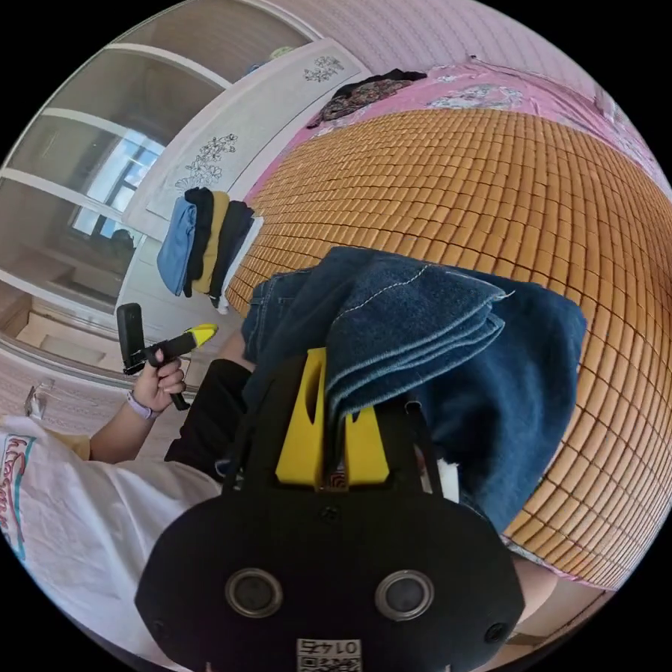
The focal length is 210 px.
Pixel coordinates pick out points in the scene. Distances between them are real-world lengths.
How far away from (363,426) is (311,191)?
641 millimetres

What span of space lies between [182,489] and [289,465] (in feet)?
0.891

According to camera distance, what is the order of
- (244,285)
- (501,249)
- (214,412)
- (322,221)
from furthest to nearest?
(244,285) → (322,221) → (214,412) → (501,249)

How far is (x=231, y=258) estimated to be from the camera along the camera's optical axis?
0.616m

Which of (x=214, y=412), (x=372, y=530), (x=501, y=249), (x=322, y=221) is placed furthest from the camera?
(x=322, y=221)

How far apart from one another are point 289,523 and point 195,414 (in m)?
0.396

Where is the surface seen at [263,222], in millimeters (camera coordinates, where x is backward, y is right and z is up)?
(-628, -243, 383)

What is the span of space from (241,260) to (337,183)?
0.390 meters

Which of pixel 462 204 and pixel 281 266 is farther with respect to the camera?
pixel 281 266

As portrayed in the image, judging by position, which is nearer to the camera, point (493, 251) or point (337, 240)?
point (493, 251)

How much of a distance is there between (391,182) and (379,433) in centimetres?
46.4

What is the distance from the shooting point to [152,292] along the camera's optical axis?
924 mm

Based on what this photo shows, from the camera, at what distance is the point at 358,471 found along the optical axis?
0.058m

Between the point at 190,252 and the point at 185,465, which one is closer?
the point at 185,465

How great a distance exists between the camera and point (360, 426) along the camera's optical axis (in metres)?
0.072

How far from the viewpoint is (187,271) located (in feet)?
1.690

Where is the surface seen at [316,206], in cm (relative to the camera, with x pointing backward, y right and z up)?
(-47.4, -4.7, 32.4)

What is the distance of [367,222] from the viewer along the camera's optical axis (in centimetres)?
35.2

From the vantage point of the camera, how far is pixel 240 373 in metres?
0.383

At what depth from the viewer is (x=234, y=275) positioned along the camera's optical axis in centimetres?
63.8

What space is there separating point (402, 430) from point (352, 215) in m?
0.415

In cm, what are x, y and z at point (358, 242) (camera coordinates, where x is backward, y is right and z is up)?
(-35.0, 3.9, 16.4)

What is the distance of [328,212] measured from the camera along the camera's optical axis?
43.1 centimetres
